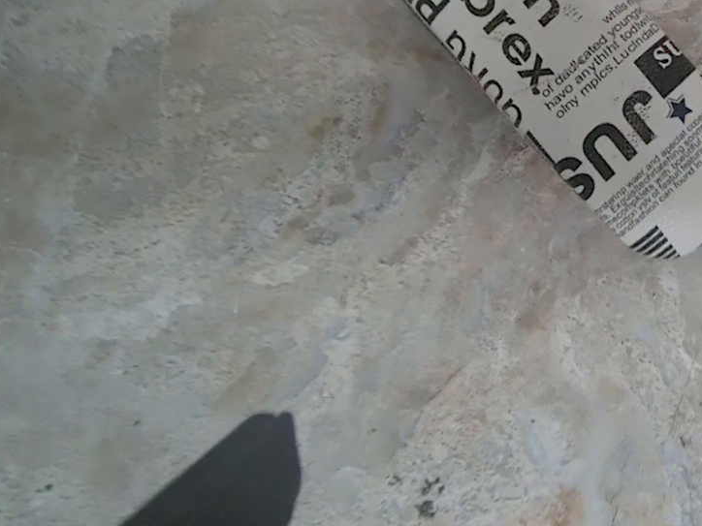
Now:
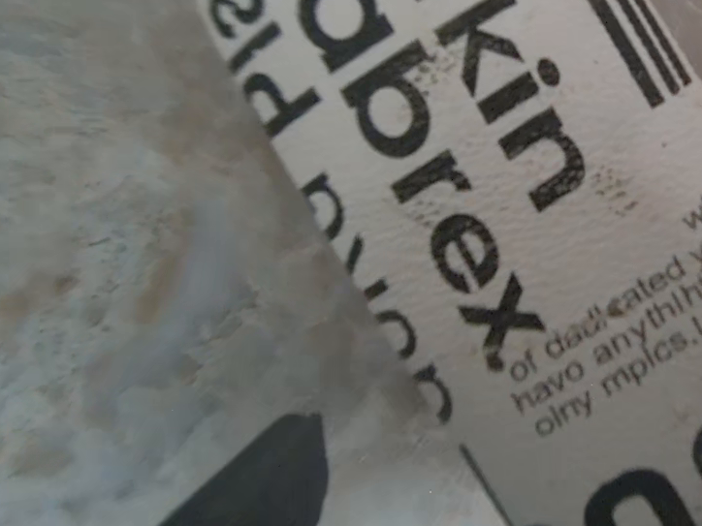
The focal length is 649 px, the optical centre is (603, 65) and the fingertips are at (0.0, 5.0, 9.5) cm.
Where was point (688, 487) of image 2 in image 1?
[623, 127]
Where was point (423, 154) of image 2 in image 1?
[493, 13]
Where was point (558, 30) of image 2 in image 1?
out of view
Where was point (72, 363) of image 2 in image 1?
[346, 155]
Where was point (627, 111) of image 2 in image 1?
out of view
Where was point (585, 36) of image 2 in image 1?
out of view
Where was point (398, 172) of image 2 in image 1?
[484, 22]
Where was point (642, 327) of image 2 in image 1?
[593, 65]
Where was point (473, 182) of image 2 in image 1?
[515, 20]
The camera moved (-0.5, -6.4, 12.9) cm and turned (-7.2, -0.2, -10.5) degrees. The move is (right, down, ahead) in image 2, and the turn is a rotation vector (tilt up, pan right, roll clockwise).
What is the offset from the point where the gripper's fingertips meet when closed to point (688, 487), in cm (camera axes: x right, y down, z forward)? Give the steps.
In image 1: (623, 127)
Lens distortion: small
Corrected for the turn = (623, 127) rotated by (7.2, 0.2, 10.5) degrees = (621, 49)
Parallax in y = 49 - 487 = -438 px
Pixels from centre = 49 - 65 = -16 px
Depth = (focal length * move down - pixels from centre * move ahead) / parallax = (649 * (-6.4) - (-16) * 12.9) / (-438) = (-4153.6 - (-206.4)) / (-438) = -3947.2 / (-438) = 9.0 cm
Right of the camera: about 1.2 cm
Down from the camera: about 5.5 cm
From the fingertips = (right, down, depth) - fingertips = (1.2, 5.5, 9.0) - (0.0, 5.0, 9.5) = (1.2, 0.5, -0.5) cm
Between the fingers? yes
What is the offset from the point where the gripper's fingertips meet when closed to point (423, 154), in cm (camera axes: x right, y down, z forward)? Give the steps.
In image 1: (493, 13)
Lens distortion: small
Corrected for the turn = (493, 13) rotated by (7.2, 0.2, 10.5) degrees = (512, -89)
Parallax in y = -89 - 154 = -243 px
Pixels from centre = -89 - 65 = -154 px
Depth = (focal length * move down - pixels from centre * move ahead) / parallax = (649 * (-6.4) - (-154) * 12.9) / (-243) = (-4153.6 - (-1986.6)) / (-243) = -2167 / (-243) = 8.9 cm
Right of the camera = (x - centre x) * depth / focal length = (423 - 603) * 8.9 / 649 = -2.5 cm
Down from the camera = (y - centre y) * depth / focal length = (154 - 65) * 8.9 / 649 = 1.2 cm
From the fingertips = (right, down, depth) - fingertips = (-2.5, 1.2, 8.9) - (0.0, 5.0, 9.5) = (-2.5, -3.8, -0.6) cm
Between the fingers? no
